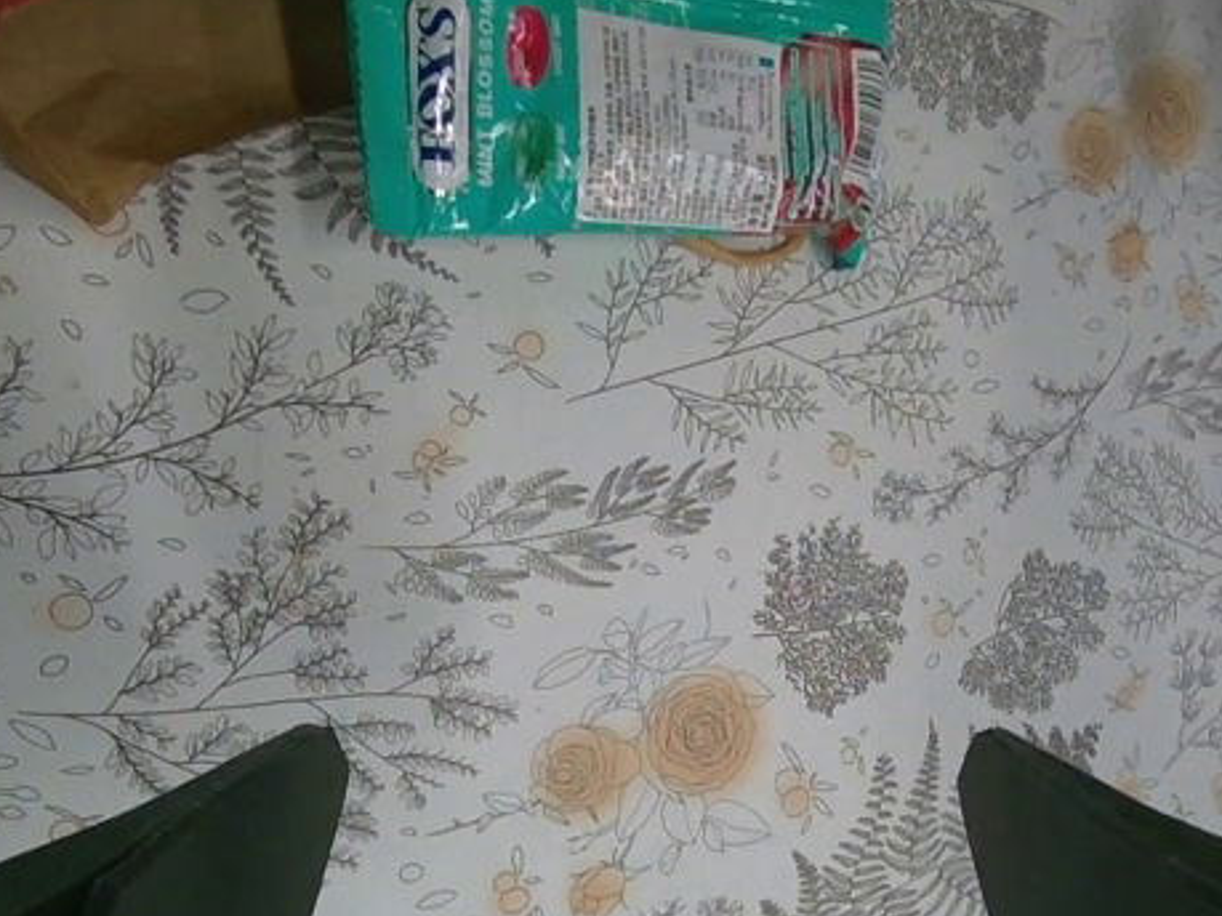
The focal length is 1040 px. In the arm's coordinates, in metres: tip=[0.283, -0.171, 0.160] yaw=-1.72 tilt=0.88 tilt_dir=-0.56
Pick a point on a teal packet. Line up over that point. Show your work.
Teal packet: pixel (541, 97)
Going straight down, the gripper lands at: (417, 640)
Error right in the image ≈ 0.023 m
Error up in the image ≈ 0.135 m
Image right, in the arm's axes = (cos(yaw), sin(yaw)) = (cos(-1.72), sin(-1.72)) = (-0.149, -0.989)
Image up, in the arm's axes = (-sin(yaw), cos(yaw)) = (0.989, -0.149)
Move = error right × image right + error up × image up = 0.023 × (-0.149, -0.989) + 0.135 × (0.989, -0.149) = (0.130, -0.043) m
Goal = tip + move = (0.283, -0.171) + (0.130, -0.043) = (0.413, -0.214) m
Distance to move = √(0.130² + (-0.043)²) = 0.137 m
Lined up before the move (within 0.02 m)? 0.137 ≥ 0.02, so no
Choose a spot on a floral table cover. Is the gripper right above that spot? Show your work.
Floral table cover: pixel (653, 560)
Going straight down, the gripper lands at: (417, 640)
Error right in the image ≈ 0.071 m
Error up in the image ≈ 0.021 m
Image right, in the arm's axes = (cos(yaw), sin(yaw)) = (cos(-1.72), sin(-1.72)) = (-0.149, -0.989)
Image up, in the arm's axes = (-sin(yaw), cos(yaw)) = (0.989, -0.149)
Move = error right × image right + error up × image up = 0.071 × (-0.149, -0.989) + 0.021 × (0.989, -0.149) = (0.010, -0.073) m
Goal = tip + move = (0.283, -0.171) + (0.010, -0.073) = (0.293, -0.244) m
Distance to move = √(0.010² + (-0.073)²) = 0.074 m
Lined up (within 0.02 m)? 0.074 ≥ 0.02, so no
